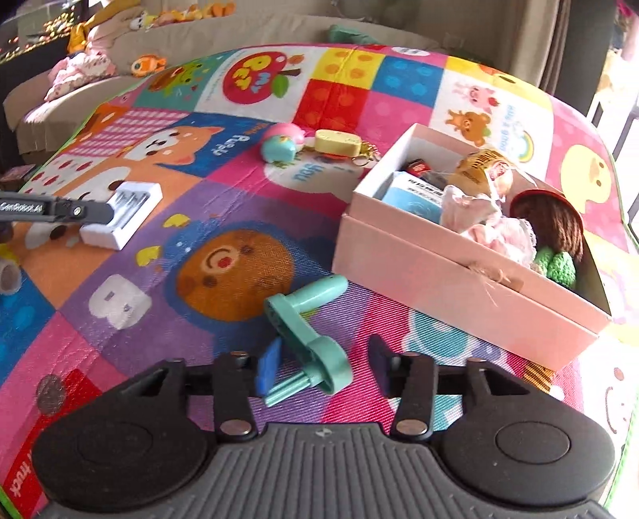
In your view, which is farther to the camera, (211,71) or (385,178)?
(211,71)

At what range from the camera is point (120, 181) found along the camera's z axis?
0.888 ft

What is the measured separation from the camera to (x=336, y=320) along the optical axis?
0.621 ft

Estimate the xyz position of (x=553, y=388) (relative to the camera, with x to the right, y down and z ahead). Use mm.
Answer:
(175, 91, 164)

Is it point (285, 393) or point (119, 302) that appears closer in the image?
point (285, 393)

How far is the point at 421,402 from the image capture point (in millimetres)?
66

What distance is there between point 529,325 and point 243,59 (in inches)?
23.14

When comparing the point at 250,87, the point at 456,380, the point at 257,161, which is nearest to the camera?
the point at 456,380

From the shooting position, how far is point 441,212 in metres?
0.196

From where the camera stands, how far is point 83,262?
18.6cm

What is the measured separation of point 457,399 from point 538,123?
0.445 m

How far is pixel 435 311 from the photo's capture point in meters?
0.190

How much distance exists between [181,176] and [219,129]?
139 mm

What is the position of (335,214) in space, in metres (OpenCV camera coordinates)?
(0.010, -0.050, 0.265)

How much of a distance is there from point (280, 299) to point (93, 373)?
0.130 metres

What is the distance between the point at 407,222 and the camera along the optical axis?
161 mm

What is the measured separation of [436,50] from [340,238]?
1.013 m

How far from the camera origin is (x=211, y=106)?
44.4 cm

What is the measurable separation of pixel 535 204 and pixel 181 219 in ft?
0.979

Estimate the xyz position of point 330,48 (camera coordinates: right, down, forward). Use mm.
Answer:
(11, -387, 417)

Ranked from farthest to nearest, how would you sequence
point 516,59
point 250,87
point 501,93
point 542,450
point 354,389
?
point 516,59
point 250,87
point 501,93
point 354,389
point 542,450

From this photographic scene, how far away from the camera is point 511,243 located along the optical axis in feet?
0.548

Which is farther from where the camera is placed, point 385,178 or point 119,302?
point 385,178
